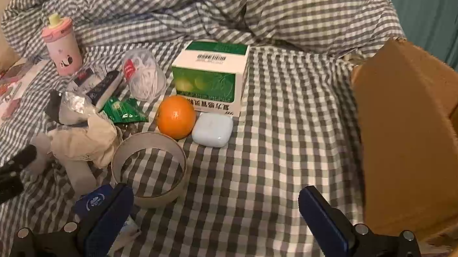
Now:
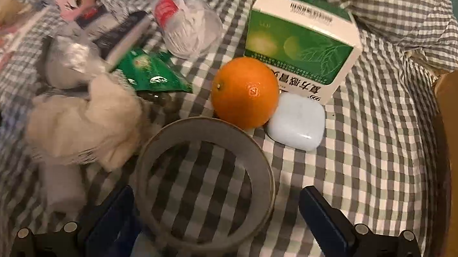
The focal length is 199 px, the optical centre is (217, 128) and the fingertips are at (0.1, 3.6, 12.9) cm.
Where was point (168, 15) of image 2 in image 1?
[130, 74]
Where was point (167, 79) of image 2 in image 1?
[132, 115]
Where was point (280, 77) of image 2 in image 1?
[201, 104]
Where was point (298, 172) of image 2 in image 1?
[213, 160]
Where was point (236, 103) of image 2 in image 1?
[167, 123]
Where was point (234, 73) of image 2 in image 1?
[165, 106]
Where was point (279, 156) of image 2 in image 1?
[201, 152]
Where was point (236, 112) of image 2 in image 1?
[167, 129]
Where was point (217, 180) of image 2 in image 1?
[161, 169]
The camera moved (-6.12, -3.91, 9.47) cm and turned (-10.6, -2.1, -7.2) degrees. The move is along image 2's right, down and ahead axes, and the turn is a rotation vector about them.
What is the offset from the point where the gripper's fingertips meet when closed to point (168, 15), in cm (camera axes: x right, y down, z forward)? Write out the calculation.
In image 1: (130, 74)
Lens distortion: too large to triangulate
Estimated depth ≈ 16.2 cm
Right of the camera ≈ -4.6 cm
Down from the camera ≈ -10.7 cm
Offset = (right, down, depth) - fingertips = (-4.6, -10.7, 16.2) - (0.1, 3.6, 12.9) = (-4.7, -14.3, 3.3) cm
If I closed now, would that point be between the fingertips? no
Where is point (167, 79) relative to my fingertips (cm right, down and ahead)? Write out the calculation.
In image 1: (132, 115)
Lens distortion: too large to triangulate
Estimated depth ≈ 16.2 cm
Right of the camera ≈ -4.3 cm
Down from the camera ≈ -4.1 cm
Offset = (right, down, depth) - fingertips = (-4.3, -4.1, 16.2) - (0.1, 3.6, 12.9) = (-4.4, -7.7, 3.3) cm
If I closed now, would that point be between the fingertips? no
